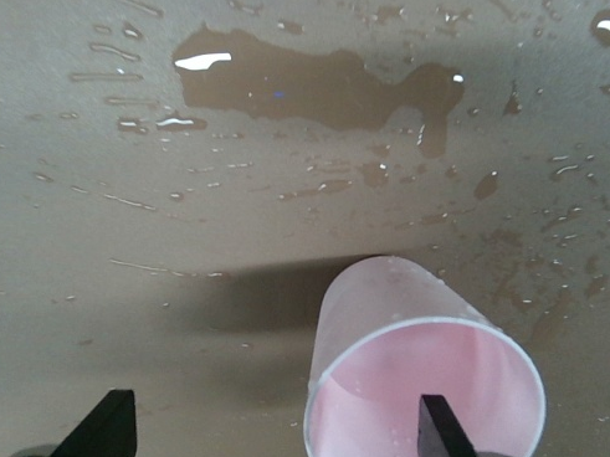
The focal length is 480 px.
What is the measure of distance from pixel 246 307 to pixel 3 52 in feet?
0.479

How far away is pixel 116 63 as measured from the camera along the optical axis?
0.639 ft

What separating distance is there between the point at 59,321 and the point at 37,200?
0.059 m

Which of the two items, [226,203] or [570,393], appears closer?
[226,203]

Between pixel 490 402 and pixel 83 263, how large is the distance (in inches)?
7.19

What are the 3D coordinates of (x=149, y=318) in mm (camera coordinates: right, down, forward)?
(-74, 43, 228)

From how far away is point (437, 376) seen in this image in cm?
21.0

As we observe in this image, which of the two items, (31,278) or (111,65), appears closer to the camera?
(111,65)

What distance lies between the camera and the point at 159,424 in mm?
246

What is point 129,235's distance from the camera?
216mm

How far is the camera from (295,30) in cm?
19.3

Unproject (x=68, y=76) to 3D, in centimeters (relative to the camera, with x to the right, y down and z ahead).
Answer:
(-9.6, -6.2, 19.6)

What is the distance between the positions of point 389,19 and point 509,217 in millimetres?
102

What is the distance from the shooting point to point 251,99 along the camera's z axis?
20.0 cm

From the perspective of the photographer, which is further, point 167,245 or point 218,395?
point 218,395

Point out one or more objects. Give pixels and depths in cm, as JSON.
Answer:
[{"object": "pink cup", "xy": [385, 411], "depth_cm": 20.4}]

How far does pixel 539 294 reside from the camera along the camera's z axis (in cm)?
23.0

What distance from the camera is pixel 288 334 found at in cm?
23.2
